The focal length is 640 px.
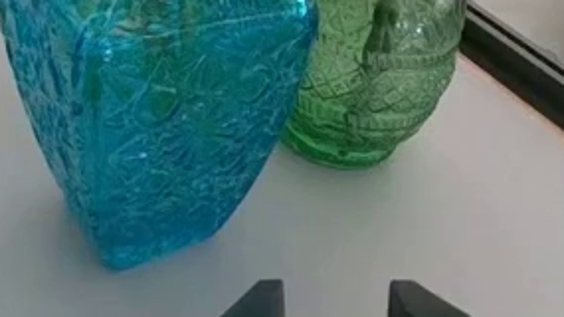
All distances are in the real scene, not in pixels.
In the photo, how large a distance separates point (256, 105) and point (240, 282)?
2.75 inches

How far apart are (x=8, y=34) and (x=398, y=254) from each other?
14.9 cm

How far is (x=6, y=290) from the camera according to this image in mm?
189

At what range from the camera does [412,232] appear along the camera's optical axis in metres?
0.245

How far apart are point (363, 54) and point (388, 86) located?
1.6 cm

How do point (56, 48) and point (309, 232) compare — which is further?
point (309, 232)

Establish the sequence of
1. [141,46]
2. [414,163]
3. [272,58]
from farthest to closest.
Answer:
[414,163], [272,58], [141,46]

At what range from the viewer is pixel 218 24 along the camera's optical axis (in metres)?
0.147

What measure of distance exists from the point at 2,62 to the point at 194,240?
12.7 centimetres

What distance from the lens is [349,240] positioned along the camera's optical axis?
23.4 centimetres

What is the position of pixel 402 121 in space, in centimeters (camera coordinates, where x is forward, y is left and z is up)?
(24.3, -4.6, 1.4)

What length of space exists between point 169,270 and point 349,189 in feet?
0.275

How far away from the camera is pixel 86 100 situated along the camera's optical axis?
14.1 cm

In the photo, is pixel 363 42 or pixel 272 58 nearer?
pixel 272 58

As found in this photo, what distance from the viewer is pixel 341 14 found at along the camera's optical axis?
0.219m

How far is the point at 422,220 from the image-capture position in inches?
9.87

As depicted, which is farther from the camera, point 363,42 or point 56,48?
point 363,42

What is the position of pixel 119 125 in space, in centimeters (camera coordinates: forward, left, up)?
(14.8, 3.8, 0.7)

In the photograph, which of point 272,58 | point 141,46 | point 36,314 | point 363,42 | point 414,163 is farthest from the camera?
point 414,163

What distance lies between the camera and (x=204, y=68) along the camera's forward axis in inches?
5.89

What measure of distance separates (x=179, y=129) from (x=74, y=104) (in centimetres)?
2.6

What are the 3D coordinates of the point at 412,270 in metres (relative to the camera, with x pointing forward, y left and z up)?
(0.230, -0.047, -0.041)

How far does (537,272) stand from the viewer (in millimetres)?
242
